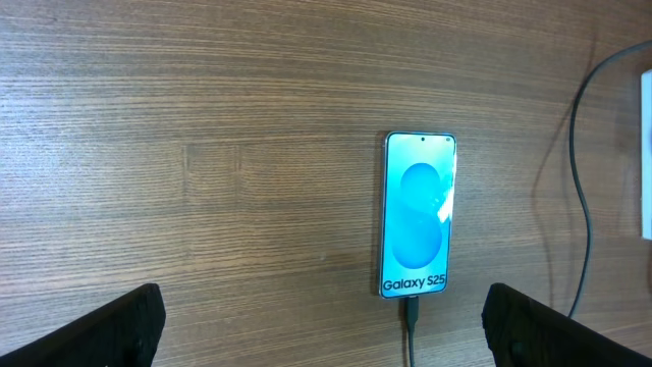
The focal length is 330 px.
measured depth of the phone near 420,152	29 cm.
the phone near 420,152 overall length	15 cm.
